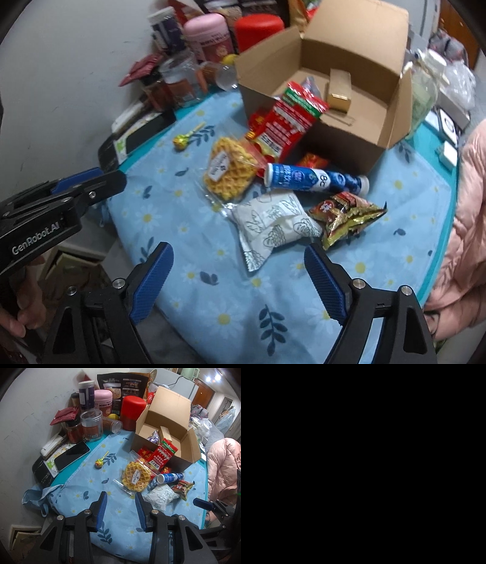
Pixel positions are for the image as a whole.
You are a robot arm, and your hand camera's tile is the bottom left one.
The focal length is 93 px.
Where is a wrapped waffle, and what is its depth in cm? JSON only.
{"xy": [136, 478], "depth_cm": 25.2}
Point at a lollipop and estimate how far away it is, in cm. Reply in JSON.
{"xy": [100, 462], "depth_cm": 28.6}
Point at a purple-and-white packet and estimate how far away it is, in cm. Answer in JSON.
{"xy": [154, 437], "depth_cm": 33.5}
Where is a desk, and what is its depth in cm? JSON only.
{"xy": [96, 482], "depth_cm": 27.3}
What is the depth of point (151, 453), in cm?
29.1
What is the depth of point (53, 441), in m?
0.31
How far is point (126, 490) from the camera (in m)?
0.27
